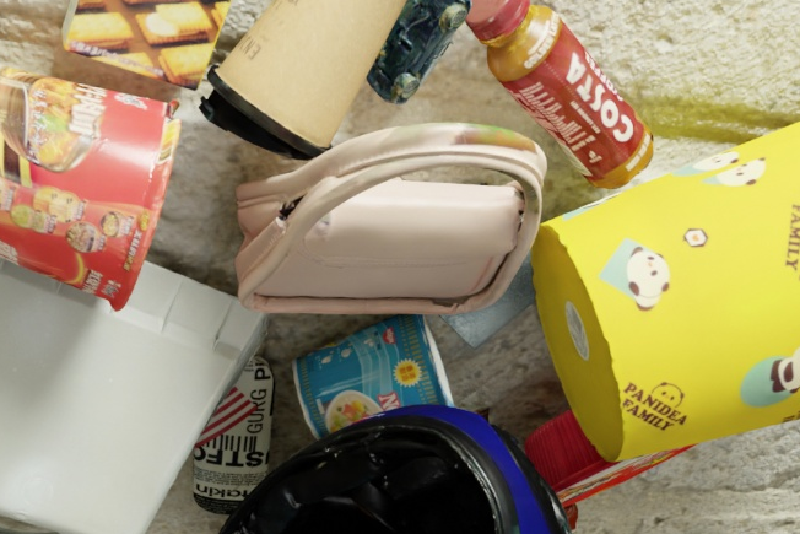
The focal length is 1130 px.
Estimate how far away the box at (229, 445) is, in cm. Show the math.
Edge pixels: (274, 383), (196, 503)
Actual size ≈ 11.5 cm
Apparent size = √((274 - 196)² + (503 - 383)²) = 143 px
Depth = focal length × actual size / apparent size = 1130 × 11.5 / 143 = 90.9 cm
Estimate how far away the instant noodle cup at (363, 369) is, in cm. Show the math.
Edge pixels: (296, 394), (441, 359)
Actual size ≈ 11.7 cm
Apparent size = √((441 - 296)² + (394 - 359)²) = 149 px
Depth = focal length × actual size / apparent size = 1130 × 11.7 / 149 = 88.7 cm
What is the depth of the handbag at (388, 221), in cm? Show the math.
Edge pixels: (237, 219), (541, 219)
Actual size ≈ 19.3 cm
Apparent size = 541 - 237 = 304 px
Depth = focal length × actual size / apparent size = 1130 × 19.3 / 304 = 71.7 cm
